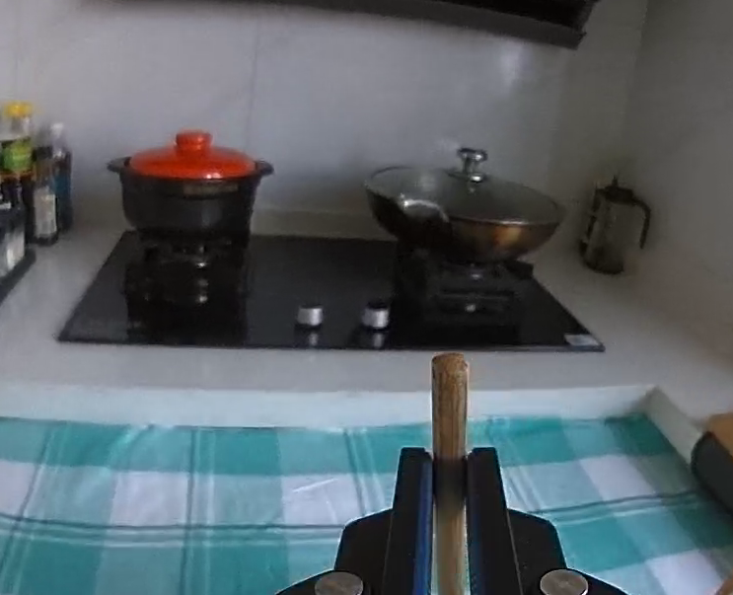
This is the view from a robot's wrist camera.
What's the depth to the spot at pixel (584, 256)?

122.3 centimeters from the camera.

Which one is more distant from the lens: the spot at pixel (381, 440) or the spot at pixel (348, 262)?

Probably the spot at pixel (348, 262).

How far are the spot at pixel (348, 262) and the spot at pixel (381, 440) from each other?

About 41.9 centimeters apart.

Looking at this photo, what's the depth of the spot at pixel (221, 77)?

It's about 106.7 centimeters away.

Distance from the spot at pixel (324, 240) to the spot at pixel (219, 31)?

Roughly 44.5 centimeters in a straight line.

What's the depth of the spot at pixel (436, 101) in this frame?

About 114.4 centimeters.

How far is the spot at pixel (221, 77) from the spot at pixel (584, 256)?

I'd say 81.5 centimeters.

